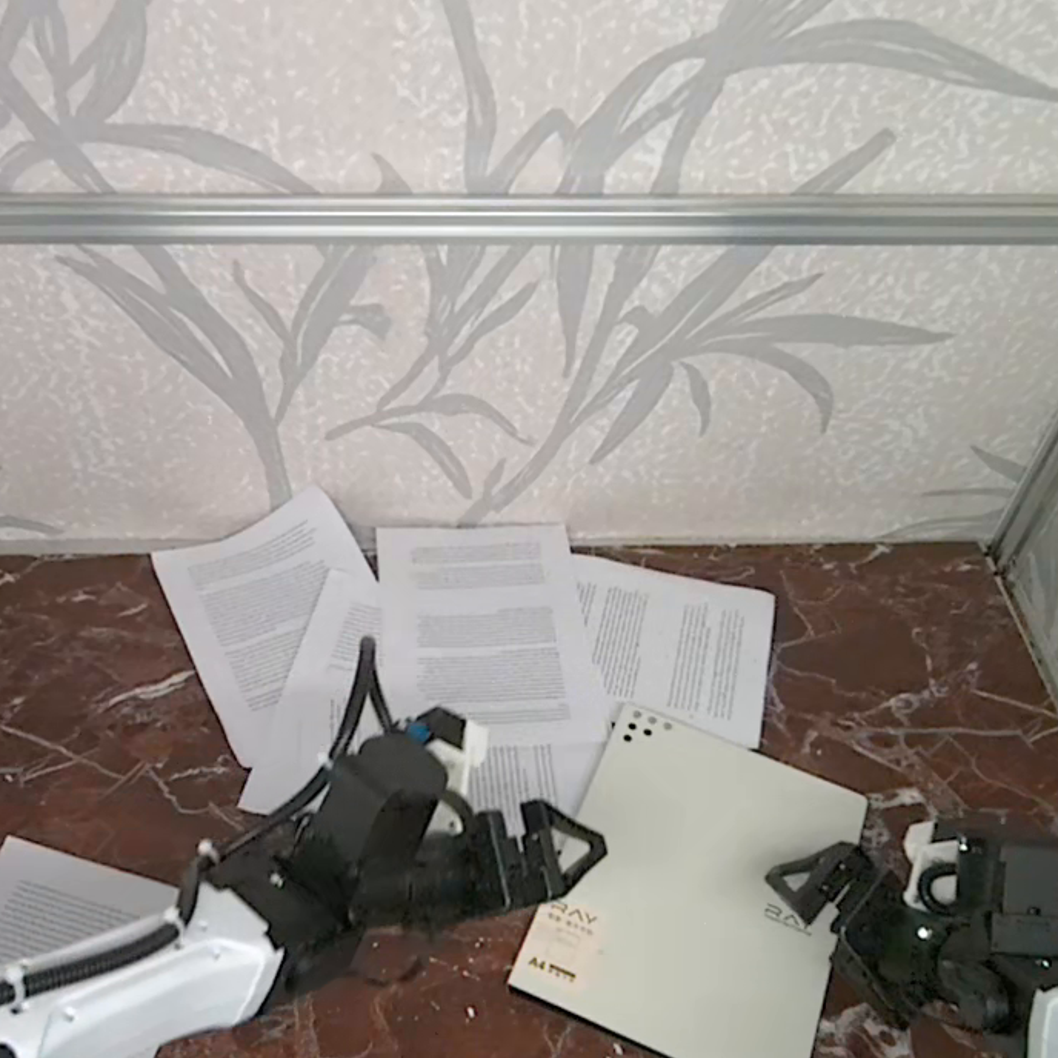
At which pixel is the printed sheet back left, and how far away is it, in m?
(252, 585), 1.215 m
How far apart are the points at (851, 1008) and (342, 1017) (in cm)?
41.1
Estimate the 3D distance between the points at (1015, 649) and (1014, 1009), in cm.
60.7
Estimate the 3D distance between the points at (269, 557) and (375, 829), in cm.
63.3
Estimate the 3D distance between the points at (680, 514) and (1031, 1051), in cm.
72.3
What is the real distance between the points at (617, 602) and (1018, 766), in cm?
41.2
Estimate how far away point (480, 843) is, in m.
0.742
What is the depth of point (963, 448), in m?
1.194
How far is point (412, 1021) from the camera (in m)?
0.907
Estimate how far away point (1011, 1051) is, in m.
0.657
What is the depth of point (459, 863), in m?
0.736
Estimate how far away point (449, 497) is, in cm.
123.3
